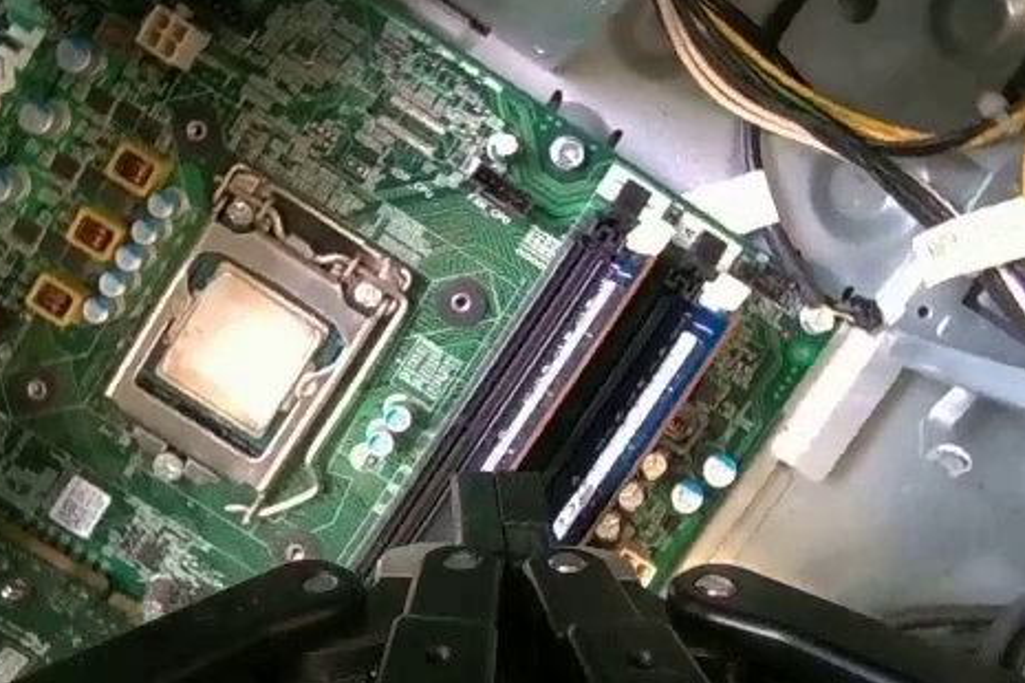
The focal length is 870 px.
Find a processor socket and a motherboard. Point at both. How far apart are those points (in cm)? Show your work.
Processor socket: pixel (281, 309), depth ~ 20.5 cm
Motherboard: pixel (188, 261), depth ~ 20.6 cm
Offset across the image ~ 2.5 cm
Depth offset = 20.6 - 20.5 = 0.1 cm
Distance = sqrt(offset across the image**2 + depth offset**2) = sqrt(2.5**2 + 0.1**2) = 2.5 cm
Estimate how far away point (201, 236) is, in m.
0.20
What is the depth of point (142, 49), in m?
0.20
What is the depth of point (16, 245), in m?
0.21
